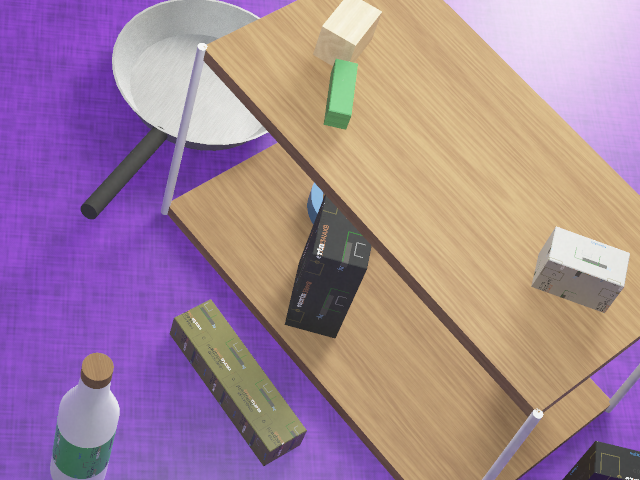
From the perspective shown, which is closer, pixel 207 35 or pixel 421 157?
pixel 421 157

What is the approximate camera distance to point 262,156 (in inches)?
71.78

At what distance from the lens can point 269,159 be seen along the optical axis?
1823 millimetres

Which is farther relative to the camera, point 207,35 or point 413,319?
point 207,35

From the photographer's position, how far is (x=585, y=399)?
1.728 meters

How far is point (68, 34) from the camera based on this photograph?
188.6 cm

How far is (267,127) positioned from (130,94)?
40.2cm

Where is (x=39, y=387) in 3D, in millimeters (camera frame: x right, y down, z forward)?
(-309, 163, 1602)

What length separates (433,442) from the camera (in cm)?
165.2

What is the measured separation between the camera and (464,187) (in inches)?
58.63

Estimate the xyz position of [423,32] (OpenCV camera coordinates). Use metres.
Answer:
(0.114, -0.228, 1.597)

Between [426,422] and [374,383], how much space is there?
0.244 feet

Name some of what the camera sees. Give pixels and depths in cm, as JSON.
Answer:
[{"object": "bottle", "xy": [86, 424], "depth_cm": 142.1}]

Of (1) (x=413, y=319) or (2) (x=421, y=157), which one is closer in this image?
(2) (x=421, y=157)

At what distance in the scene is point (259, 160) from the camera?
1.819m

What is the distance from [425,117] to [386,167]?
8.5 cm

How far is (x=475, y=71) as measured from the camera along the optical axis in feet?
5.189

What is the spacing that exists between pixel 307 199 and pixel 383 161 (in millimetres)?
328
